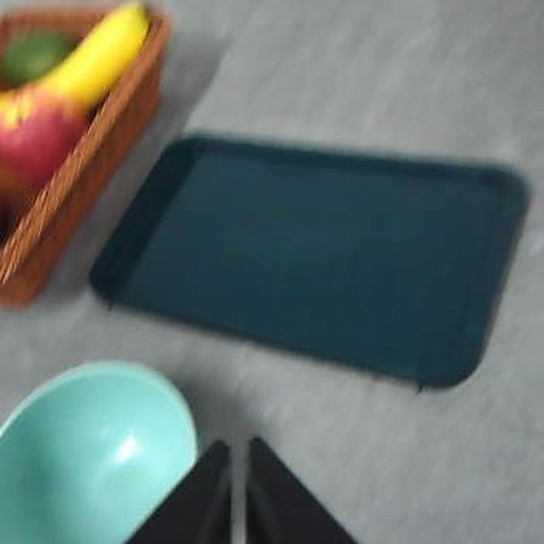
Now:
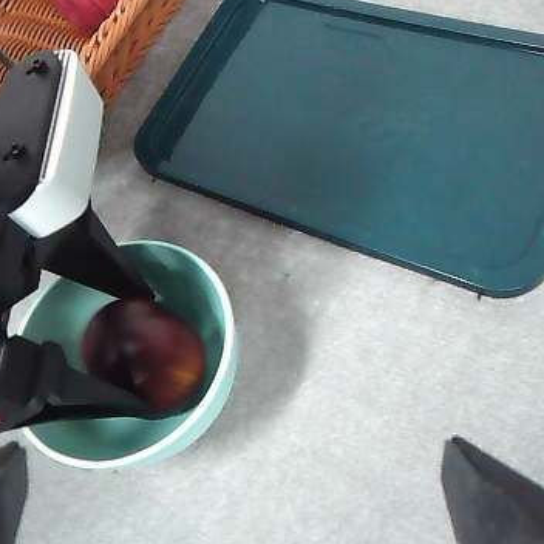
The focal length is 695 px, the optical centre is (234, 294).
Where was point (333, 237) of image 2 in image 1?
[282, 344]
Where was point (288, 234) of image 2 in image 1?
[240, 345]
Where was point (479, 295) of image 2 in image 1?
[419, 389]
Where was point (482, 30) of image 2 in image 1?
[392, 158]
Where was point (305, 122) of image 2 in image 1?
[245, 248]
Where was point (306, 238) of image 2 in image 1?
[257, 348]
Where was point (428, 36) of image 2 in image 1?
[347, 167]
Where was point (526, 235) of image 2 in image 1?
[453, 331]
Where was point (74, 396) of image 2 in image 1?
moved
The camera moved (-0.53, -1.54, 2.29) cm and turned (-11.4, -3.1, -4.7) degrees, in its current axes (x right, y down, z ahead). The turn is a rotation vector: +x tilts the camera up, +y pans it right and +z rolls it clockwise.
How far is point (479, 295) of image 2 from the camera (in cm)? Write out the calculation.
In image 1: (419, 389)
Lens distortion: small
Without the rotation = (419, 389) rotated by (11.4, 3.1, 4.7) degrees = (455, 267)
Parallax in y = 267 - 295 = -28 px
Pixels from centre = 267 - 294 = -27 px
Depth = (focal length * move down - pixels from centre * move ahead) / parallax = (695 * (-1.54) - (-27) * 2.29) / (-28) = (-1070.3 - (-61.83)) / (-28) = -1008.47 / (-28) = 36.0 cm
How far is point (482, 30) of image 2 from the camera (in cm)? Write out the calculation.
In image 1: (392, 158)
Lens distortion: small
Without the rotation = (392, 158) rotated by (11.4, 3.1, 4.7) degrees = (461, 20)
Parallax in x = 461 - 482 = -21 px
Pixels from centre = 461 - 234 = 227 px
Depth = (focal length * move right - pixels from centre * move ahead) / parallax = (695 * (-0.53) - 227 * 2.29) / (-21) = (-368.35 - 519.83) / (-21) = -888.18 / (-21) = 42.3 cm
